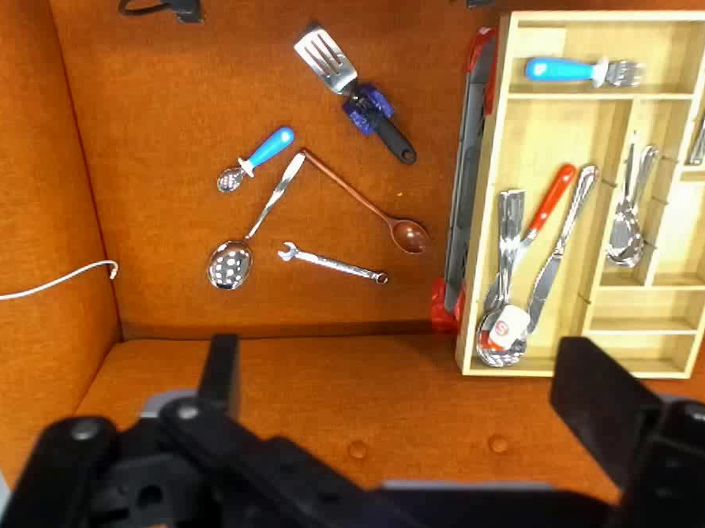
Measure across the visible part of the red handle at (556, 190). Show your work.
True size ≈ 7.8 cm
Edges: (534, 230), (571, 165)
Apparent size = √((571 − 534)² + (230 − 165)²) = 75 px
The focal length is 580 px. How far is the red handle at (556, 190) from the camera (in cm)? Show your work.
Depth = focal length × true size ÷ apparent size = 580 × 7.8 ÷ 75 = 60.3 cm
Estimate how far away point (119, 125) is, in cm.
76.9
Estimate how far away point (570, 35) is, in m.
0.584
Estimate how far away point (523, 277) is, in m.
0.682
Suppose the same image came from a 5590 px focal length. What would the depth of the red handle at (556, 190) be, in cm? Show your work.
Depth = focal length × true size ÷ apparent size = 5590 × 7.8 ÷ 75 = 581.4 cm
